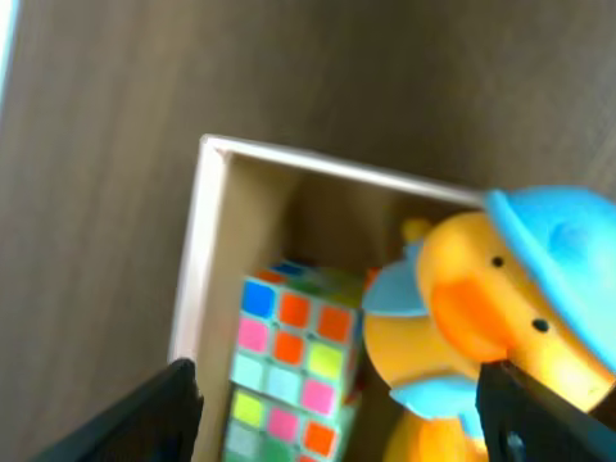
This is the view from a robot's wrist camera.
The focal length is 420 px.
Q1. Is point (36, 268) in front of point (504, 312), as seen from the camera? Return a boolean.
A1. false

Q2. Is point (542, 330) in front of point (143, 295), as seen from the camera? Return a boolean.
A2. true

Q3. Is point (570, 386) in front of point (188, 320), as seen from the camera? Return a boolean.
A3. true

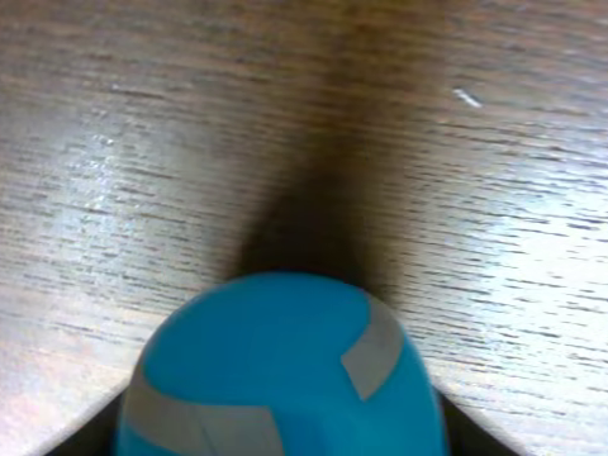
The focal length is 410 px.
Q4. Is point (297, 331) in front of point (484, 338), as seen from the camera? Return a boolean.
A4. true

